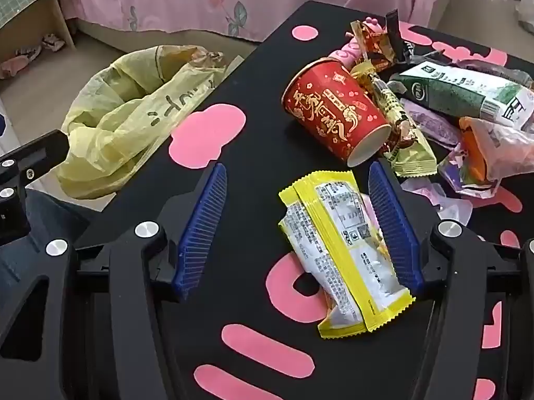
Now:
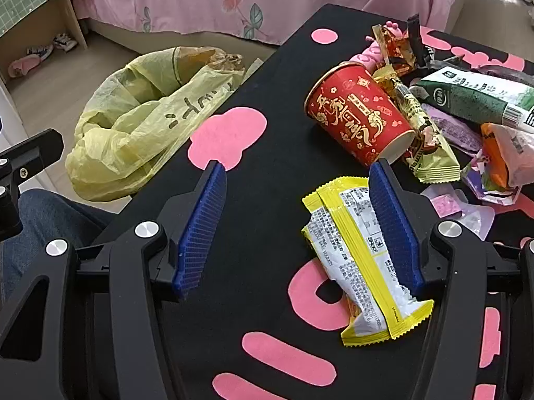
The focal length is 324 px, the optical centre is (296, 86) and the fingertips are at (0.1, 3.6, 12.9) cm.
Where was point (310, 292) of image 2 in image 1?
[287, 285]
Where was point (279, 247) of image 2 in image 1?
[257, 241]
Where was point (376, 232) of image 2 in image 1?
[352, 225]
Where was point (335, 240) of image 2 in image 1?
[310, 233]
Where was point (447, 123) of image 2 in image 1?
[425, 117]
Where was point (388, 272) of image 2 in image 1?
[364, 266]
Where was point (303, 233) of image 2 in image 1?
[279, 227]
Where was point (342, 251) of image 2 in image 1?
[317, 244]
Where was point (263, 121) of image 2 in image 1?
[242, 117]
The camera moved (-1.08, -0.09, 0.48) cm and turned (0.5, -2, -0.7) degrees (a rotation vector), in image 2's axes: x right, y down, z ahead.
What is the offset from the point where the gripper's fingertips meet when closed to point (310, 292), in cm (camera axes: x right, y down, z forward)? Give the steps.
Match in image 1: (287, 285)
Lens distortion: too large to triangulate
Depth ~ 18.8 cm
Right of the camera ~ 0.9 cm
Down from the camera ~ 14.1 cm
From the fingertips = (right, down, depth) - fingertips = (0.9, 14.1, 18.8) - (0.1, 3.6, 12.9) = (0.8, 10.5, 5.9) cm
Between the fingers? no
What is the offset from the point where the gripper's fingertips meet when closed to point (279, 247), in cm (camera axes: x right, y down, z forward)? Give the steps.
Match in image 1: (257, 241)
Lens distortion: too large to triangulate
Depth ~ 21.7 cm
Right of the camera ~ -1.2 cm
Down from the camera ~ 11.9 cm
From the fingertips = (right, down, depth) - fingertips = (-1.2, 11.9, 21.7) - (0.1, 3.6, 12.9) = (-1.3, 8.3, 8.8) cm
Between the fingers? no
